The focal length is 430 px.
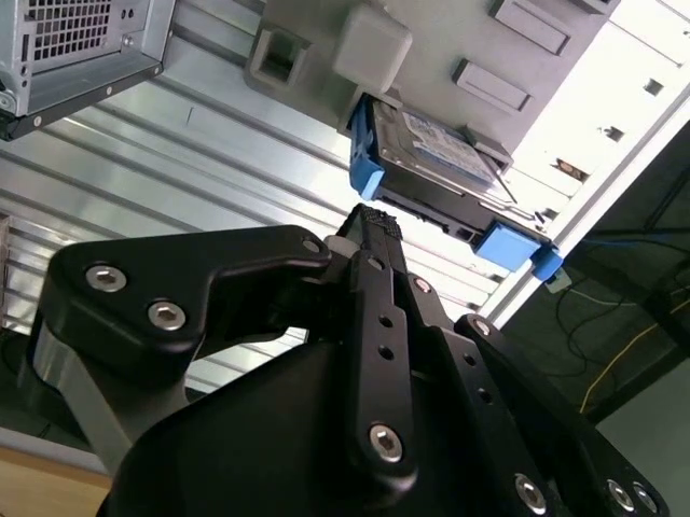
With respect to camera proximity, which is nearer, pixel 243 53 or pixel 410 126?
pixel 410 126

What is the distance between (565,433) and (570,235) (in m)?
0.349

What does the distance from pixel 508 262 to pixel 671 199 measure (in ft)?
4.291

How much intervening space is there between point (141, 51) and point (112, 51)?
3.9cm

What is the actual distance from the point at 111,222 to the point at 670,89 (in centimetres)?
48.4

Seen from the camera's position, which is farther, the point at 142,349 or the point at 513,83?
the point at 513,83

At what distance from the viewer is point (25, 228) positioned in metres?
0.405

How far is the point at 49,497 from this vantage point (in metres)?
0.877

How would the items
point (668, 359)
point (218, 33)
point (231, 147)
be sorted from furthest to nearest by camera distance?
1. point (668, 359)
2. point (231, 147)
3. point (218, 33)

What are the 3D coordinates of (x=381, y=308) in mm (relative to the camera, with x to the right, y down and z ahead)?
(9, 12, 98)

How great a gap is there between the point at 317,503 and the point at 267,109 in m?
0.324

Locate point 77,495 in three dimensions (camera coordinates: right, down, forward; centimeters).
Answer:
(-55.1, 49.7, 87.6)

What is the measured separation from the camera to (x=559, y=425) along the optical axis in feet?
0.302

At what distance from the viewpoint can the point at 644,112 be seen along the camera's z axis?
333mm

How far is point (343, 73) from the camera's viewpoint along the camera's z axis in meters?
0.187

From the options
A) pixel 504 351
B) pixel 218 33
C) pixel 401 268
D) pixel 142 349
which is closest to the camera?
pixel 142 349

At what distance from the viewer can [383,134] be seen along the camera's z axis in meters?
0.225

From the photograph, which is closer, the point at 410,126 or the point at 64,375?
the point at 64,375

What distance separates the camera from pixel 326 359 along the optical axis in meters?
0.087

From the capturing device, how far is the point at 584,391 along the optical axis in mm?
1659

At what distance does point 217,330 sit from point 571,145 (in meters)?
0.351

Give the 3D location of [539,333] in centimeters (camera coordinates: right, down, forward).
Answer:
(69.7, 27.3, 151.0)

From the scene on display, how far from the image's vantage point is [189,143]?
14.04 inches
